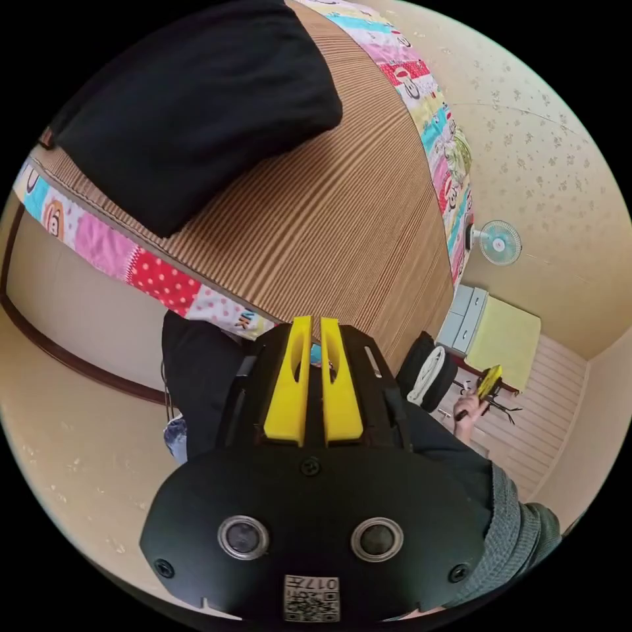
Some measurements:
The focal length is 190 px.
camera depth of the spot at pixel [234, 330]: 32.0 cm
